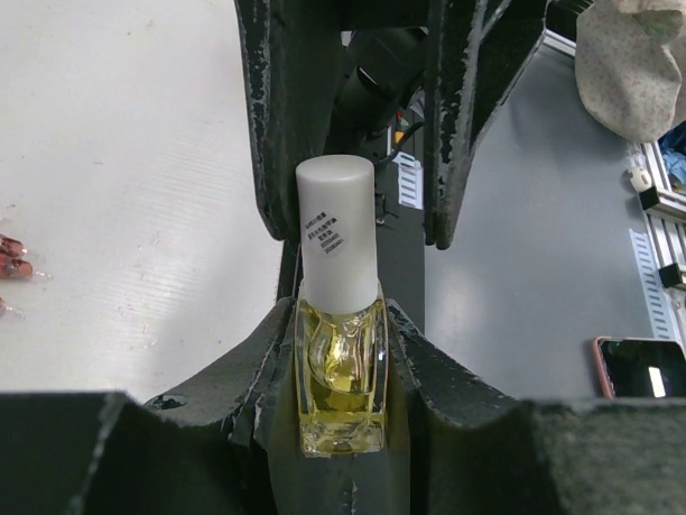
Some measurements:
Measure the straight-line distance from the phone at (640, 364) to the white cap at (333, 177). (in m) Roughly 0.605 m
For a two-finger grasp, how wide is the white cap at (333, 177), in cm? Roughly 1.6 cm
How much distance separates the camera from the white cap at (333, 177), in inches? Roughly 3.9 in
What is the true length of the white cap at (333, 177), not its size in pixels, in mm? Roughly 35 mm
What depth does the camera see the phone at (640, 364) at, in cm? Roughly 57.0 cm
